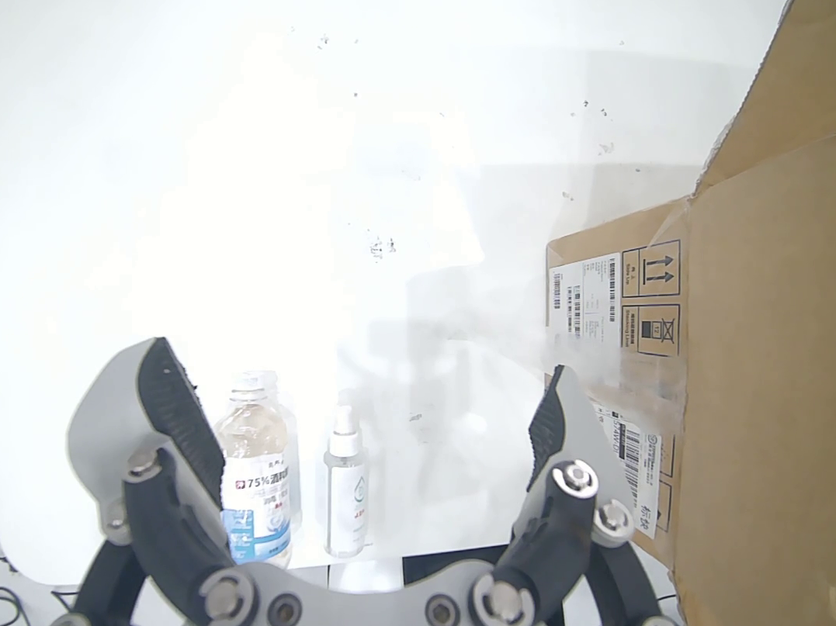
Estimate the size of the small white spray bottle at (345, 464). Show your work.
Real size ≈ 14.0 cm
Edge pixels: (344, 406), (347, 557)
Size in pixels = √((347 − 344)² + (557 − 406)²) = 151 px
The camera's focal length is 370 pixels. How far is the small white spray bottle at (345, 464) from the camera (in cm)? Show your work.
Depth = focal length × real size ÷ size in pixels = 370 × 14.0 ÷ 151 = 34.3 cm
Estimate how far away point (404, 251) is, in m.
0.349
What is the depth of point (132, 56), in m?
0.314
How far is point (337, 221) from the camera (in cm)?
34.2
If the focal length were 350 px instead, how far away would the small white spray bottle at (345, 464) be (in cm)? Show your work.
Depth = focal length × real size ÷ size in pixels = 350 × 14.0 ÷ 151 = 32.5 cm
